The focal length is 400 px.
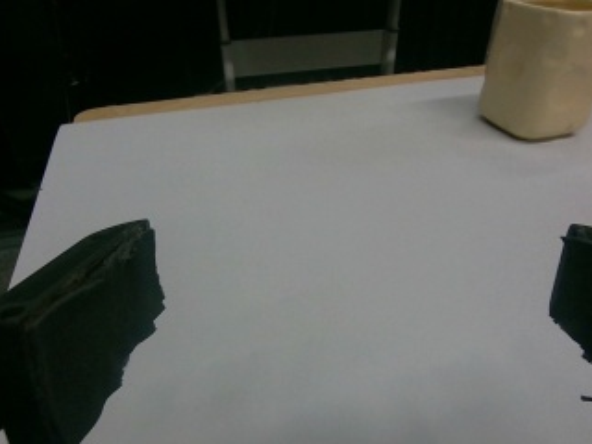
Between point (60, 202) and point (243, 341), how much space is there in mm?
186

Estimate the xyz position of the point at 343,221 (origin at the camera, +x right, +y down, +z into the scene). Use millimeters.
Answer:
(32, -1, 269)

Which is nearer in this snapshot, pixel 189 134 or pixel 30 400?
pixel 30 400

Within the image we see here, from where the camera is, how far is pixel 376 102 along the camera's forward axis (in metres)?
0.447

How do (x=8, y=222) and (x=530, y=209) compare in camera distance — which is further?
(x=8, y=222)

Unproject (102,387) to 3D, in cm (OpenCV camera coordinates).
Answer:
(-3.3, 2.8, 6.9)

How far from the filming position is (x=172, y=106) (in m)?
0.473

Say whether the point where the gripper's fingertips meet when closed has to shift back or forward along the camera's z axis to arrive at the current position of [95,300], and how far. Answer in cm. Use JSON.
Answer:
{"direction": "back", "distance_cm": 4.4}

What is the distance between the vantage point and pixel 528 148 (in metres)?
0.355

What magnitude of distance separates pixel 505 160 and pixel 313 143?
0.169 metres

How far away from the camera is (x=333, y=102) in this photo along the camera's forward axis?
0.446 m

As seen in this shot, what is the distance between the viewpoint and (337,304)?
0.690 ft

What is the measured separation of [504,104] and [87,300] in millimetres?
400

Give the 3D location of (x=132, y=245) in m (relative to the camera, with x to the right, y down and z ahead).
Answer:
(-0.032, 0.005, 0.080)

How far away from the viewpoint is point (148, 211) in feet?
0.922

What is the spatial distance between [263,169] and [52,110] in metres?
1.221

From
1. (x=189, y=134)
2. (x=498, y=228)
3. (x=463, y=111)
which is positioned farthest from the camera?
(x=463, y=111)

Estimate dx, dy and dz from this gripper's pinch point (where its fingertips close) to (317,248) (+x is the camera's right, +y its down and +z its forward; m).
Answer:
(-0.003, 0.010, 0.135)

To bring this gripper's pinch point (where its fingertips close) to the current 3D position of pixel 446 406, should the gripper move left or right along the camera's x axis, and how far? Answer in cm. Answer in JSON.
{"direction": "right", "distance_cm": 4.8}

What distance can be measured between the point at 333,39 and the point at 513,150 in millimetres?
1575

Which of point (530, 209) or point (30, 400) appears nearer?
point (30, 400)

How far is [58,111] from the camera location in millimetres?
1270

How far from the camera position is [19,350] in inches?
2.13

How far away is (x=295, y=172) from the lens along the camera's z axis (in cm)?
32.1

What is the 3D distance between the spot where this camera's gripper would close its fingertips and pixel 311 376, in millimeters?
91

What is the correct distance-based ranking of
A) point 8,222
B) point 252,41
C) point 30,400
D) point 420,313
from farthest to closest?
point 252,41, point 8,222, point 420,313, point 30,400

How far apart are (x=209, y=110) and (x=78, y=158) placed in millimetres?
141
